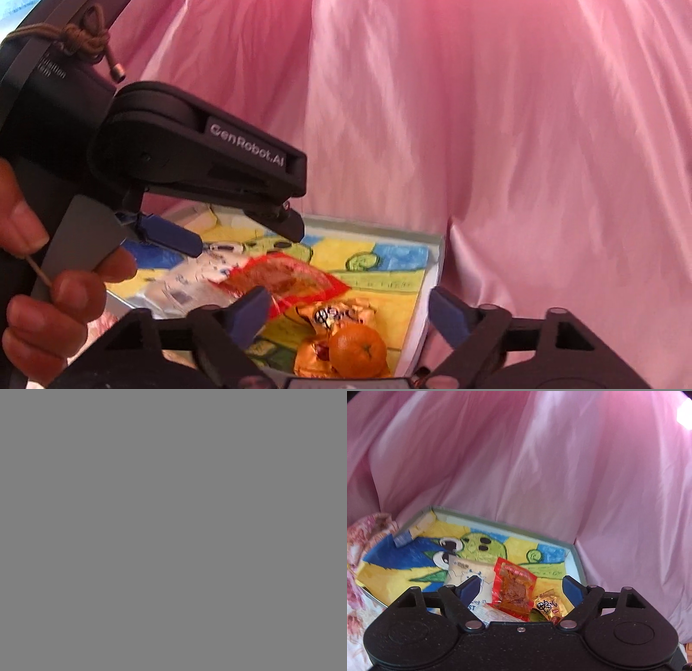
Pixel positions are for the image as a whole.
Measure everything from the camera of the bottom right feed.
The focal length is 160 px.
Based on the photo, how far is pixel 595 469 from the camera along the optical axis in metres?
0.32

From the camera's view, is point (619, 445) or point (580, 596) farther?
point (619, 445)

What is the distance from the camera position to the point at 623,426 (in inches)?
10.25

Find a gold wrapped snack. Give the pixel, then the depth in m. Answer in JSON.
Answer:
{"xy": [548, 606], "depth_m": 0.226}

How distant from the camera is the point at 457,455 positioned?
0.34m

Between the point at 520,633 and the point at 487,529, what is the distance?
31.0cm

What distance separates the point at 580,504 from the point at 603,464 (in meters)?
0.12

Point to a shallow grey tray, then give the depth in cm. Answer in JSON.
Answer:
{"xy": [575, 560], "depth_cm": 32.7}

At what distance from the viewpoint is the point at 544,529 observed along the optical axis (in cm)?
35.0

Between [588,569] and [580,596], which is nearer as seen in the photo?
[580,596]

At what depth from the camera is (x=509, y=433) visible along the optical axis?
12.66 inches

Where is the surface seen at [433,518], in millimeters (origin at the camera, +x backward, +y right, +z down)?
(-326, -199, -46)

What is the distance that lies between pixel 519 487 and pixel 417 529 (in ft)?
0.73

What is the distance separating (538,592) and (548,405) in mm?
323

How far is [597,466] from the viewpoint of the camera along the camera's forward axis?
1.025 ft

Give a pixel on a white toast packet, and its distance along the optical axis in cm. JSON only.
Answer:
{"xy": [464, 569], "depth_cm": 22.4}

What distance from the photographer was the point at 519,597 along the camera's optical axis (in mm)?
202

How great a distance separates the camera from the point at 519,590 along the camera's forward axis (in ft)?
0.70

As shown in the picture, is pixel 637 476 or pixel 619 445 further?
pixel 637 476

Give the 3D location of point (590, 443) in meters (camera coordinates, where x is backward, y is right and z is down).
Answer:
(-0.235, 0.124, -0.173)
